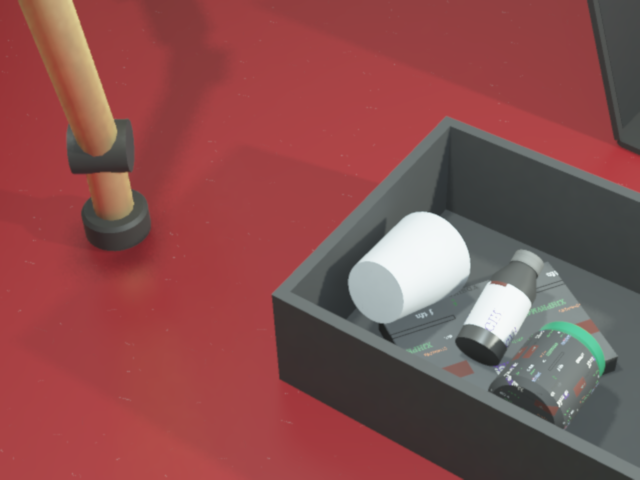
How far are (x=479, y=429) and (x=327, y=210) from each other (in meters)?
0.390

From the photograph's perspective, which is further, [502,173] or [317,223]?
[317,223]

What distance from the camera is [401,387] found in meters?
1.040

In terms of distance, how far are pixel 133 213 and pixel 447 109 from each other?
406 millimetres

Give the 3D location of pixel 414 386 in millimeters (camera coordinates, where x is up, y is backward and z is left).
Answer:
(-125, -1027, -80)

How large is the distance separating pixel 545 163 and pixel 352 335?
291 mm

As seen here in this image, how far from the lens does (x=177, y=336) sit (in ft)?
3.943

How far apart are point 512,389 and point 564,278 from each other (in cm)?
24.5

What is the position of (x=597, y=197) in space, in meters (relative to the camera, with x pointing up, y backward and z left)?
(0.041, -1.171, -0.269)

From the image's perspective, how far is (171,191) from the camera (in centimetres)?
135.5

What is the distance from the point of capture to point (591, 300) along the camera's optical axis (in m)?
1.213

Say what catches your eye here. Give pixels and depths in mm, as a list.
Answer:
- bottle (500, 310): 1105 mm

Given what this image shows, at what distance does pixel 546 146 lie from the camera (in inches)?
54.65

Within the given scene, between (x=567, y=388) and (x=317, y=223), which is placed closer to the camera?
(x=567, y=388)

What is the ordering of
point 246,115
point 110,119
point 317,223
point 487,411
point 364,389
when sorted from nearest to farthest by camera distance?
point 487,411 < point 364,389 < point 110,119 < point 317,223 < point 246,115

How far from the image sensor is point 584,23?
1558 millimetres

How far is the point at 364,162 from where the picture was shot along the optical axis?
4.524 feet

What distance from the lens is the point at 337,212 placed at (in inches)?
52.03
